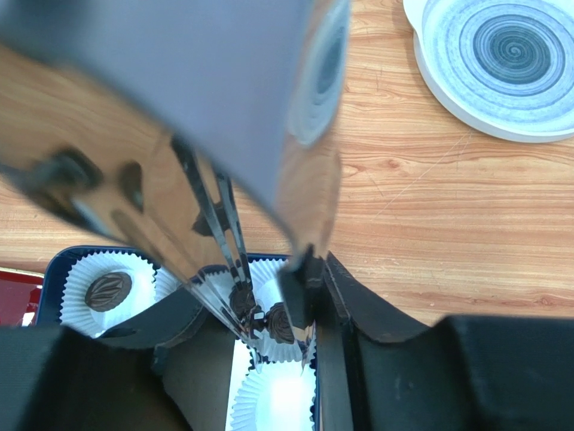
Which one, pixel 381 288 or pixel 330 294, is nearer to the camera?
pixel 330 294

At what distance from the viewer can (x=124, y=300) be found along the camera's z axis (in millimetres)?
272

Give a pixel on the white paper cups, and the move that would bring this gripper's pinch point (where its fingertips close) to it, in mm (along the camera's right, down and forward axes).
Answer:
(279, 399), offset (1, 103, 102)

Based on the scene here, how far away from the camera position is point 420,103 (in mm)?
351

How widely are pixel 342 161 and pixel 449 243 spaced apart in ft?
0.363

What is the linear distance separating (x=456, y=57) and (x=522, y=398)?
0.379 metres

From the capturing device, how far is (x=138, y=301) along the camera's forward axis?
0.271 meters

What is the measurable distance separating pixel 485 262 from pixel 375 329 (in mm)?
279

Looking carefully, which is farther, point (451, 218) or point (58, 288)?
point (451, 218)

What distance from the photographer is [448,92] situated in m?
0.335

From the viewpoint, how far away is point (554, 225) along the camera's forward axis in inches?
12.69

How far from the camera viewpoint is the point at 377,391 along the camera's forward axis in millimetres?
54

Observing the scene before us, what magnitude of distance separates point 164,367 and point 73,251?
0.809 ft

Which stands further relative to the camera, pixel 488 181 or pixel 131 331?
pixel 488 181

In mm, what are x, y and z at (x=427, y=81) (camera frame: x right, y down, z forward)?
(124, -119, 344)

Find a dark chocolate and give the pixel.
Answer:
[280, 325]

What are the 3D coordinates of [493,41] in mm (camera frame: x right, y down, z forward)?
(190, -160, 358)

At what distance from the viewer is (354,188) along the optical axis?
32.9cm

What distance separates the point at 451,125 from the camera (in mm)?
346
